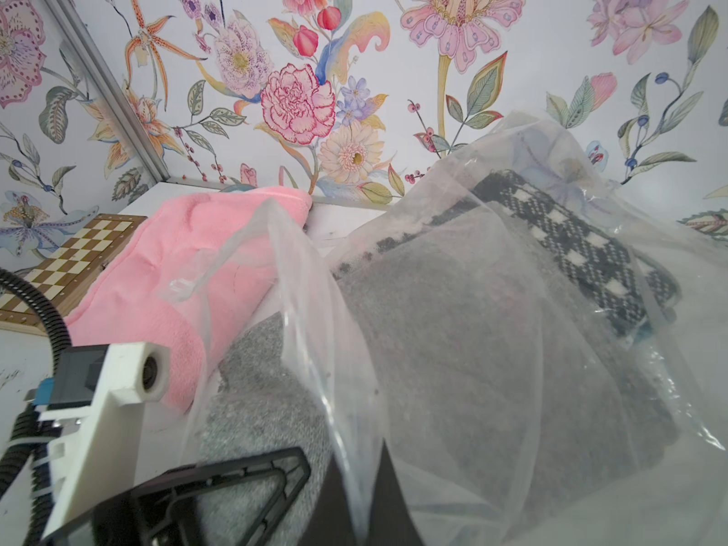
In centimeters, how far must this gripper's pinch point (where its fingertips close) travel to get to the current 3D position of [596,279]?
30.9

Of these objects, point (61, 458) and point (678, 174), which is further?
point (678, 174)

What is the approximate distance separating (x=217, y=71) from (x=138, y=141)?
12.79 inches

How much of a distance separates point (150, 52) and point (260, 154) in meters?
0.26

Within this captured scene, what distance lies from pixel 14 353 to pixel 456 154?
0.71 m

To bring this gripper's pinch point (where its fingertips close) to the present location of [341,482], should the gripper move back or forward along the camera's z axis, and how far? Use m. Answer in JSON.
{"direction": "back", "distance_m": 0.027}

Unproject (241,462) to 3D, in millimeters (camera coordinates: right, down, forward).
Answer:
(-57, 82, 145)

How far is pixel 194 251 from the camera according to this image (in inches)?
17.79

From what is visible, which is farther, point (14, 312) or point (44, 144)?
point (44, 144)

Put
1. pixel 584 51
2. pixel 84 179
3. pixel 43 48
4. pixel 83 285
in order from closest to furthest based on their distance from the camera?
pixel 584 51
pixel 83 285
pixel 43 48
pixel 84 179

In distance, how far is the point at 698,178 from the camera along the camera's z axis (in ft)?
1.40

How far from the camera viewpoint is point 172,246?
18.38 inches

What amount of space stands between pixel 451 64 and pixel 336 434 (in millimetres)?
493

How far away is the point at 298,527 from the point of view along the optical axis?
140 mm

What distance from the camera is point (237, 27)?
486 millimetres

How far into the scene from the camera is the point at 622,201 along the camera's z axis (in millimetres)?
471

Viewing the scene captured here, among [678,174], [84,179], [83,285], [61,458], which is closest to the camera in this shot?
[61,458]

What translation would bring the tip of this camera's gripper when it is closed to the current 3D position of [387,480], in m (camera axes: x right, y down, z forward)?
(0.006, -0.004, -0.027)

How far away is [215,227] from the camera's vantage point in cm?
47.8

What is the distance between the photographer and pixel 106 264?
51.7 cm

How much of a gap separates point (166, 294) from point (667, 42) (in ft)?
2.21

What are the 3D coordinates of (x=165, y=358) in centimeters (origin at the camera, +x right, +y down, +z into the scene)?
(-12.1, 4.8, 18.5)

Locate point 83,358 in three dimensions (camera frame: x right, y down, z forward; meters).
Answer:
(-0.149, 0.042, 0.160)

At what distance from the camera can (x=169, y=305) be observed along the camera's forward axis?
39.8cm

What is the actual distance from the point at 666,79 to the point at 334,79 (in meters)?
0.44

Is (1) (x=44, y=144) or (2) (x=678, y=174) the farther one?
(1) (x=44, y=144)

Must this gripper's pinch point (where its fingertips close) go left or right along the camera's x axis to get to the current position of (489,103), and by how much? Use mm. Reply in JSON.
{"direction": "right", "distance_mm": 189}
